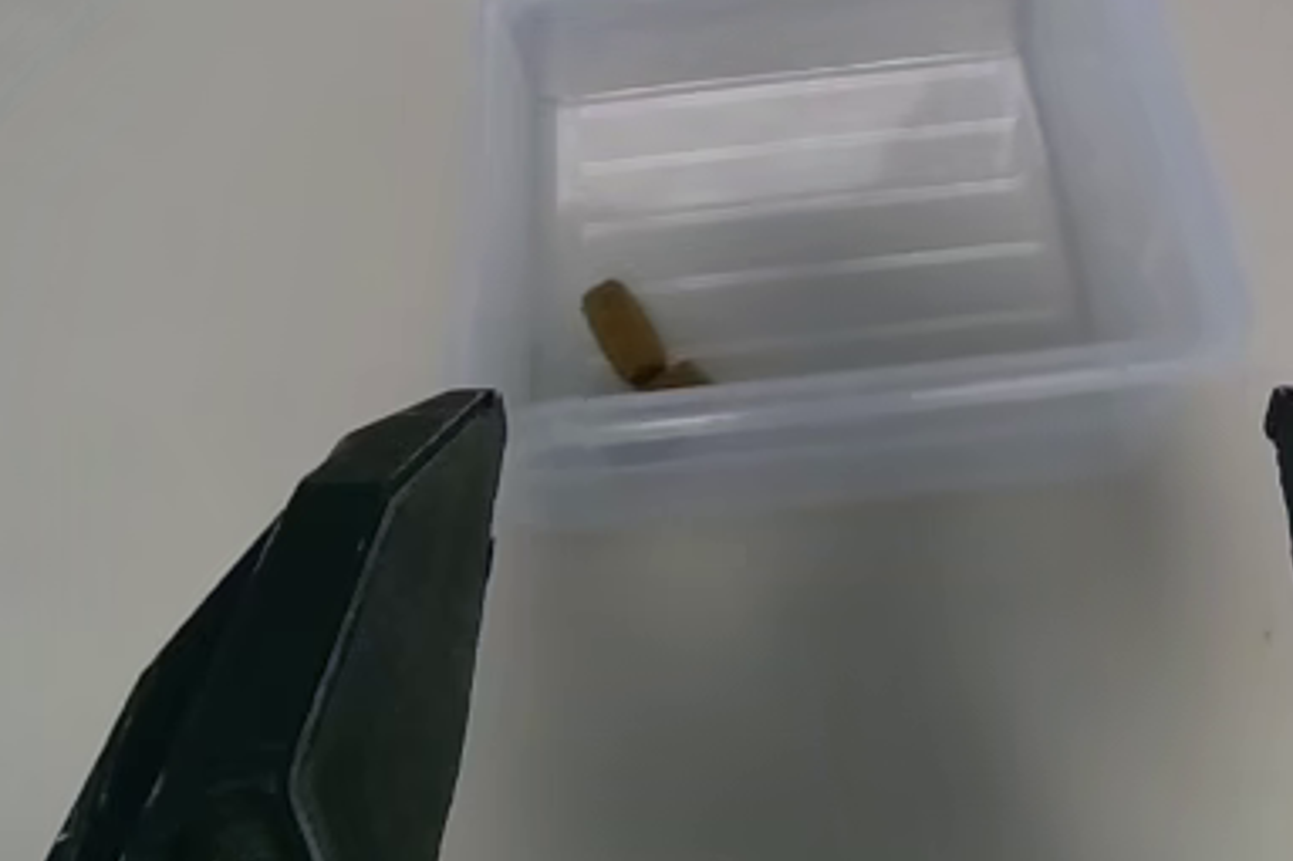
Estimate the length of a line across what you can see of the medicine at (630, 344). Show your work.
Real size ≈ 1.8 cm
Endpoints: (601, 286), (651, 385)
Size in pixels = √((651 - 601)² + (385 - 286)²) = 111 px
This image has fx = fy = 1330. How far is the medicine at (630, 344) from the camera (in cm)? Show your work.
Depth = focal length × real size / size in pixels = 1330 × 1.8 / 111 = 21.6 cm
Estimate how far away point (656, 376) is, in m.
0.214
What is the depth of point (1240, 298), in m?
0.214
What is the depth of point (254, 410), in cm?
22.2
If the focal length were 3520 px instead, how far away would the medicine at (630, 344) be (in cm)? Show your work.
Depth = focal length × real size / size in pixels = 3520 × 1.8 / 111 = 57.1 cm
